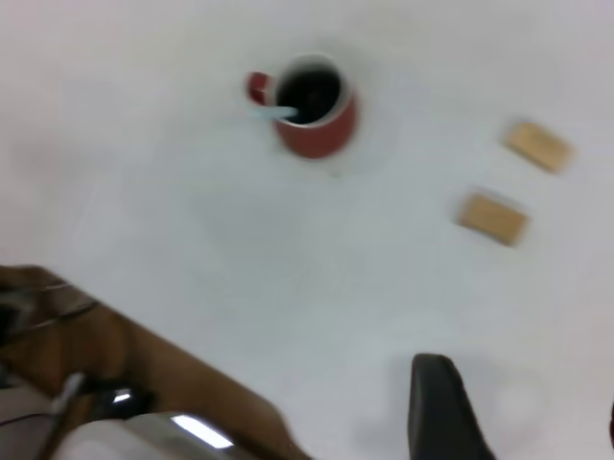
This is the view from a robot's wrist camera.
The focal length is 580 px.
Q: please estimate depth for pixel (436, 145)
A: I'd estimate 62.7 cm.
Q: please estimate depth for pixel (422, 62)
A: I'd estimate 64.8 cm.
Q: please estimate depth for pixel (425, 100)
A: I'd estimate 63.8 cm.
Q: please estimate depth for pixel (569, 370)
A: I'd estimate 56.8 cm.
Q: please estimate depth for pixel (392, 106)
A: I'd estimate 64.1 cm.
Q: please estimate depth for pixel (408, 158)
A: I'd estimate 62.7 cm.
